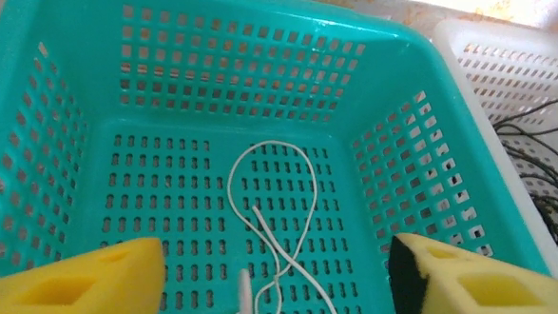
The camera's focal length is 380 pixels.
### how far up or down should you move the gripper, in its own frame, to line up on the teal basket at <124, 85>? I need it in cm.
The up/down offset of the teal basket at <124, 85> from the tool axis, in gripper coordinates, is 2.1 cm down.

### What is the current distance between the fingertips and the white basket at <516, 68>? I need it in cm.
The gap between the jaw tips and the white basket at <516, 68> is about 34.6 cm.

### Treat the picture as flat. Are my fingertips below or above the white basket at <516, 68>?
In the picture, the fingertips are below the white basket at <516, 68>.

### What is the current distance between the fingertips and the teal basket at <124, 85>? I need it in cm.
The gap between the jaw tips and the teal basket at <124, 85> is about 20.4 cm.

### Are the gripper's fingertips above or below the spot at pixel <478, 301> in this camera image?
In the camera image, the gripper's fingertips are above the spot at pixel <478, 301>.

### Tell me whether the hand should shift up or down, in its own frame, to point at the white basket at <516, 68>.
To aim directly at the white basket at <516, 68>, the end effector must shift, in its own frame, down.

